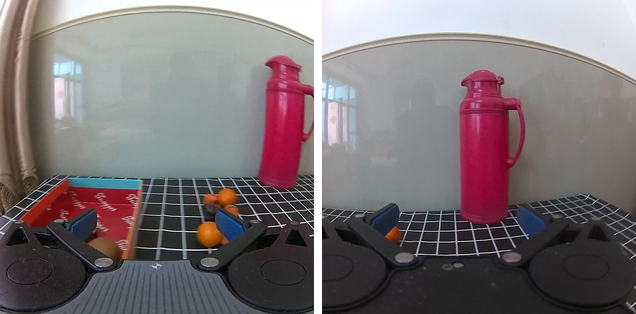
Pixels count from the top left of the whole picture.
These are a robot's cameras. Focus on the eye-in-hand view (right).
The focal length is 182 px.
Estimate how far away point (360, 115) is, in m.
0.504
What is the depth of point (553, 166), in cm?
56.6
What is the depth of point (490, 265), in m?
0.053
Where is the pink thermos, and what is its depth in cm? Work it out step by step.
Location: (485, 148)
Edge pixels: (460, 147), (523, 146)
Size in pixels = sqrt((523 - 460)^2 + (147 - 146)^2) = 63 px
Real size: about 15.9 cm
Distance from the camera = focal length * real size / size in pixels = 182 * 15.9 / 63 = 45.9 cm
